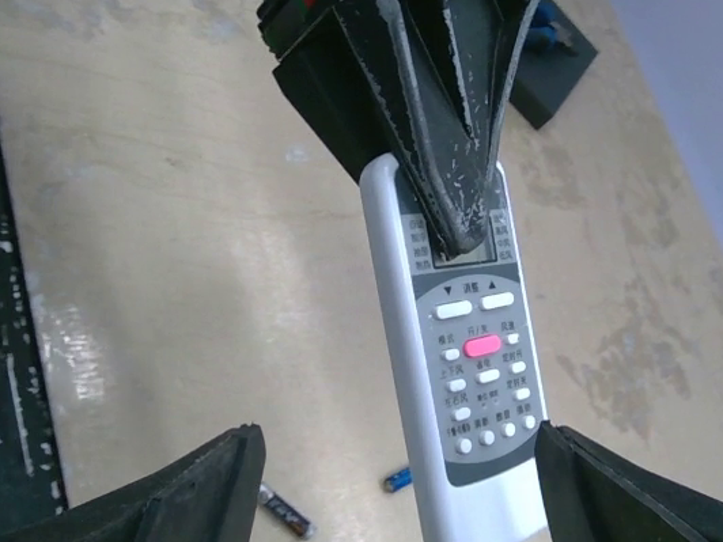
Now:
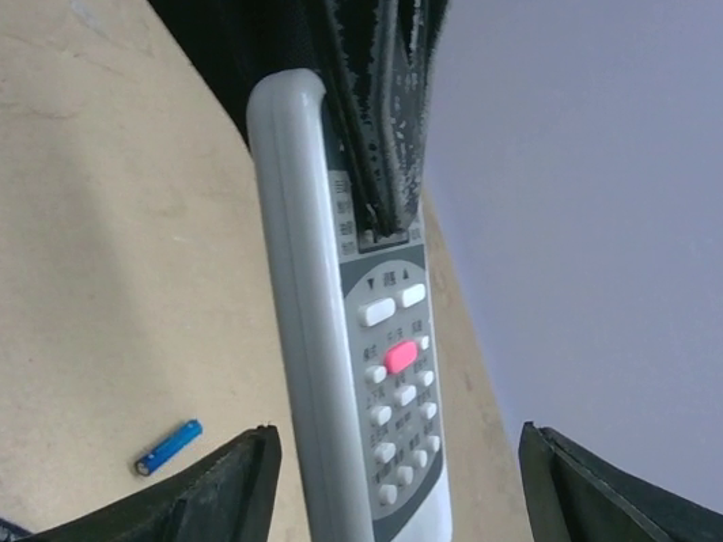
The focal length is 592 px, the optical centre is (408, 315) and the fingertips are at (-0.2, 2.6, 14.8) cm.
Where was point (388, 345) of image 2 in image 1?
[468, 336]
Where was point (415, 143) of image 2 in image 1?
[477, 188]
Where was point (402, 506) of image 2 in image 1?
[487, 461]
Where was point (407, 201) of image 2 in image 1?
[467, 230]
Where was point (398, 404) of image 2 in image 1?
[478, 380]
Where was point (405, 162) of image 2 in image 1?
[463, 202]
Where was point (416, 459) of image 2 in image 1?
[502, 428]
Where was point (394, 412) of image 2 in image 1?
[472, 385]
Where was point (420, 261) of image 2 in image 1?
[511, 276]
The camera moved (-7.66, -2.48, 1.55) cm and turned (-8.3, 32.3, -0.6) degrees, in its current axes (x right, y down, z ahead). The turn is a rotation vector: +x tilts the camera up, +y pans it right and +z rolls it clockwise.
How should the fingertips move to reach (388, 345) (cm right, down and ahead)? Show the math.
Match in image 1: (468, 336)
Lens distortion: small
Corrected for the turn = (468, 336) rotated by (8.3, -32.3, 0.6) degrees = (112, 244)
Parallax in x = 112 - 388 = -276 px
Pixels from centre = 112 - 408 = -296 px
Depth = (focal length × move right - pixels from centre × move ahead) / parallax = (592 × (-7.66) - (-296) × 1.55) / (-276) = (-4534.72 - (-458.8)) / (-276) = -4075.92 / (-276) = 14.8 cm
Right of the camera = (x - centre x) × depth / focal length = (388 - 408) × 14.8 / 592 = -0.5 cm
Down from the camera = (y - centre y) × depth / focal length = (345 - 315) × 14.8 / 592 = 0.8 cm
Offset = (right, down, depth) - fingertips = (-0.5, 0.8, 14.8) - (-0.2, 2.6, 14.8) = (-0.3, -1.8, 0.0) cm
Between the fingers? maybe
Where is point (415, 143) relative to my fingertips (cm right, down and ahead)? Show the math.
Match in image 1: (477, 188)
Lens distortion: small
Corrected for the turn = (477, 188) rotated by (8.3, -32.3, 0.6) degrees = (120, 73)
Parallax in x = 120 - 415 = -295 px
Pixels from centre = 120 - 408 = -288 px
Depth = (focal length × move right - pixels from centre × move ahead) / parallax = (592 × (-7.66) - (-288) × 1.55) / (-295) = (-4534.72 - (-446.4)) / (-295) = -4088.32 / (-295) = 13.9 cm
Right of the camera = (x - centre x) × depth / focal length = (415 - 408) × 13.9 / 592 = 0.2 cm
Down from the camera = (y - centre y) × depth / focal length = (143 - 315) × 13.9 / 592 = -4.0 cm
Offset = (right, down, depth) - fingertips = (0.2, -4.0, 13.9) - (-0.2, 2.6, 14.8) = (0.4, -6.6, -0.9) cm
Between the fingers? no
